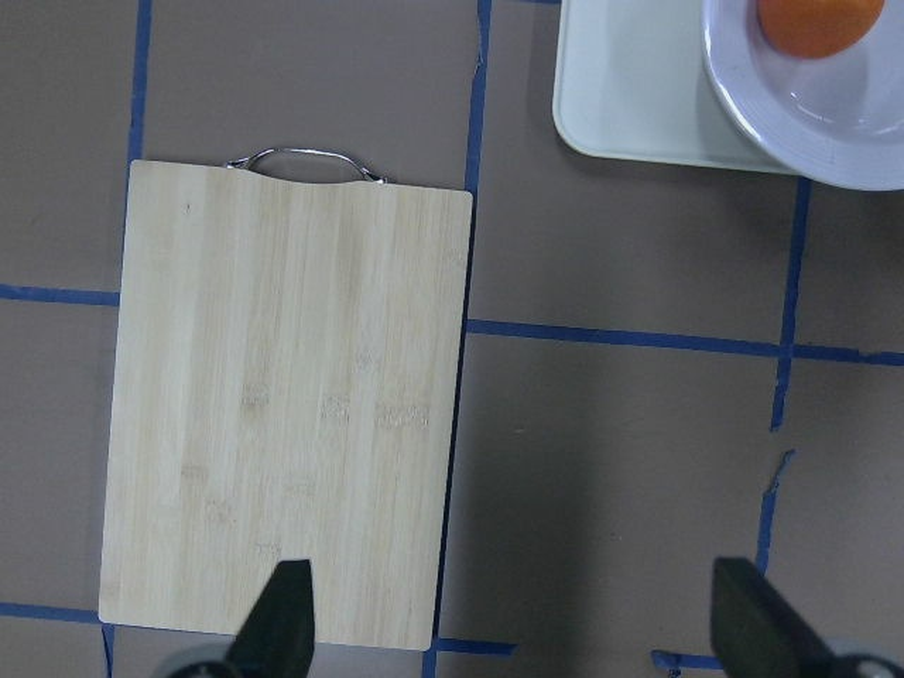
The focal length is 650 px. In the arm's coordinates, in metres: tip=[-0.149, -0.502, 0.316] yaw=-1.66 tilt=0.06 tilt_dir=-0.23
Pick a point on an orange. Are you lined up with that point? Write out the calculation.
Orange: at (811, 28)
Spot straight below the gripper: (469, 400)
Gap right in the picture ≈ 0.210 m
Gap up in the picture ≈ 0.236 m
Picture right, in the arm's axes = (cos(yaw), sin(yaw)) = (cos(-1.66), sin(-1.66)) = (-0.089, -0.996)
Picture up, in the arm's axes = (-sin(yaw), cos(yaw)) = (0.996, -0.089)
Move = gap right · picture right + gap up · picture up = 0.210 · (-0.089, -0.996) + 0.236 · (0.996, -0.089) = (0.216, -0.230) m
Goal = tip + move = (-0.149, -0.502) + (0.216, -0.230) = (0.067, -0.732) m
Length of the move = √(0.216² + (-0.230)²) = 0.316 m
Lined up (within 0.02 m)? 0.316 ≥ 0.02, so no
